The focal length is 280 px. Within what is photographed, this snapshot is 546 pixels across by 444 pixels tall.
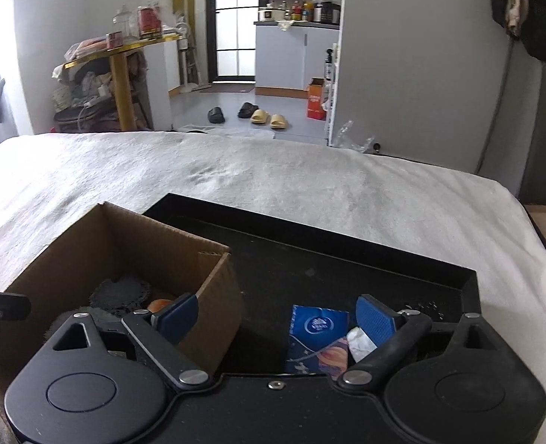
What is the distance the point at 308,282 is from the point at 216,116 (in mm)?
1849

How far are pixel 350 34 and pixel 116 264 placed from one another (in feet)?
4.43

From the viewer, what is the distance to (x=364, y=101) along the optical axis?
4.129 feet

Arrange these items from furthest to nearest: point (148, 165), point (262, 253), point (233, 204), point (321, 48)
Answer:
point (321, 48) → point (148, 165) → point (233, 204) → point (262, 253)

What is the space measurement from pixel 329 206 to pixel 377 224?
0.08 m

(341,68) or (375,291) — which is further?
(341,68)

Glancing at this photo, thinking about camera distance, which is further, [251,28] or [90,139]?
[251,28]

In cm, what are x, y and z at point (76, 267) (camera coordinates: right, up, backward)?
(-18.4, -4.1, -21.0)

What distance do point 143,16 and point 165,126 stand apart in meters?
1.03

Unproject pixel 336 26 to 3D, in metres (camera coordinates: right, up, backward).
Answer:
(0.546, 1.708, -1.944)

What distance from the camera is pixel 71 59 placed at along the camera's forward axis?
77.6cm

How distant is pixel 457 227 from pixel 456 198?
0.09 m

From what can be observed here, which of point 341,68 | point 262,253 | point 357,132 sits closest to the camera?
point 262,253

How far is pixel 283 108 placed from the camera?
213.8 centimetres

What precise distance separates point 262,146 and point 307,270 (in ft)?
1.09

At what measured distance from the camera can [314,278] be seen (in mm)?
287

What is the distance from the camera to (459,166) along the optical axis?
1.32m

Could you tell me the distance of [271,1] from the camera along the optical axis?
2.17 m

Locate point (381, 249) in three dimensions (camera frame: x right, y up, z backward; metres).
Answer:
(0.117, -0.029, -0.282)

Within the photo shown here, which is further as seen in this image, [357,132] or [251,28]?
[251,28]

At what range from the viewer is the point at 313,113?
6.373 feet

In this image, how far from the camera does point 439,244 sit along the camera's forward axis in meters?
0.34

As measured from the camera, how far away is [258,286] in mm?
280
